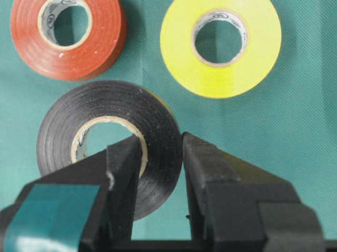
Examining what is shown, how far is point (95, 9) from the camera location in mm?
219

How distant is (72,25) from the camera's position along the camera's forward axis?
0.785ft

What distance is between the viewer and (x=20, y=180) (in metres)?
0.25

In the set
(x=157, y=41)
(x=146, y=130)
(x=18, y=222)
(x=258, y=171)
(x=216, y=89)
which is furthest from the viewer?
(x=157, y=41)

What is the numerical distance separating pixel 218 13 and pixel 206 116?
67 mm

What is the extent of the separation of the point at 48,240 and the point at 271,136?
181 mm

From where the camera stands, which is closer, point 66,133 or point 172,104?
point 66,133

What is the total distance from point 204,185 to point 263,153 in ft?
0.48

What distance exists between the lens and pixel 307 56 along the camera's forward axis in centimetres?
22.4

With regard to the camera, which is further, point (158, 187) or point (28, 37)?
point (28, 37)

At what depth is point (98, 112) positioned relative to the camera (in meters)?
0.15

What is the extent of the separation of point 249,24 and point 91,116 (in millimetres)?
118

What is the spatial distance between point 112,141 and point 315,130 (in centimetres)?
13.7

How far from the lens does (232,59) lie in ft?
0.75

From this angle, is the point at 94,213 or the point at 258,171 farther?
the point at 258,171

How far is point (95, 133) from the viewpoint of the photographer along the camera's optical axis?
240 mm

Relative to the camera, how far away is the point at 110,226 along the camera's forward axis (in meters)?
0.09

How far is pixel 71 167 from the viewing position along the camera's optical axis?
0.333 ft

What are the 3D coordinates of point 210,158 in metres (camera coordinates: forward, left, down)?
(0.114, -0.015, 0.009)

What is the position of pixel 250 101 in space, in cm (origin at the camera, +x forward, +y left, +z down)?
(22.9, -5.6, -2.0)

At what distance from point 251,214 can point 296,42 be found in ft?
0.58

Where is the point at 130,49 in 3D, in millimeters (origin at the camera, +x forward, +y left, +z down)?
(236, 25, -56)

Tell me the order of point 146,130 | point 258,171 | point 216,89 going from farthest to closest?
point 216,89 > point 146,130 > point 258,171
